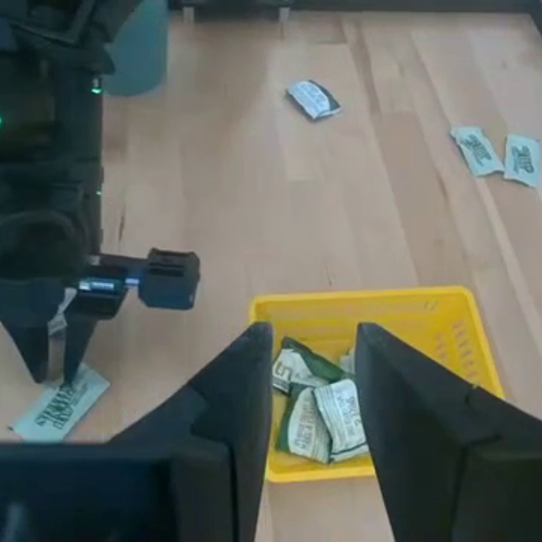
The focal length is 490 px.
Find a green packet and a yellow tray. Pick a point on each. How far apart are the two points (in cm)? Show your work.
Green packet: at (304, 435), depth: about 32.2 cm
Yellow tray: at (428, 315), depth: about 35.0 cm
Difference in the image plane: about 12.0 cm
Depth difference = 35.0 - 32.2 = 2.8 cm
Total distance = sqrt(difference in the image plane^2 + depth difference^2) = sqrt(12.0^2 + 2.8^2) = 12.3 cm
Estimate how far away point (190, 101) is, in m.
0.477
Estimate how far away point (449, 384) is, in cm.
7.5
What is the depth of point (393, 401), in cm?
8.1
